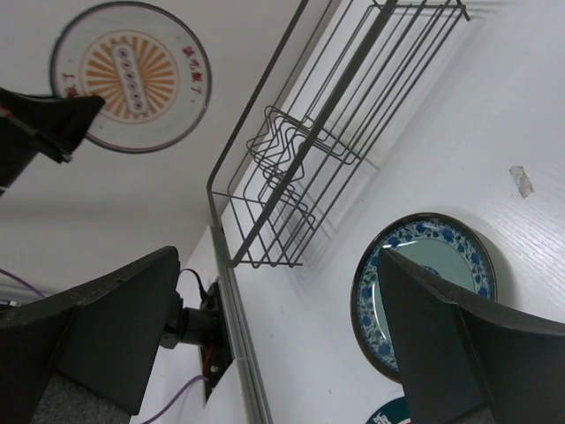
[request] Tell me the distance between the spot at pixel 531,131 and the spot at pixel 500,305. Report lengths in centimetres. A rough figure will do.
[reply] Roughly 26 cm
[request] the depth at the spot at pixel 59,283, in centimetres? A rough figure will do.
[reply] Roughly 83 cm
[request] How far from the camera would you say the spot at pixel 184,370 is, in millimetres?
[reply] Roughly 711 mm
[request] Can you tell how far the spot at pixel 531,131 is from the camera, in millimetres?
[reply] Roughly 281 mm
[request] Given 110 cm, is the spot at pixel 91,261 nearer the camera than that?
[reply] Yep
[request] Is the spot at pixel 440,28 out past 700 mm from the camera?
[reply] Nope
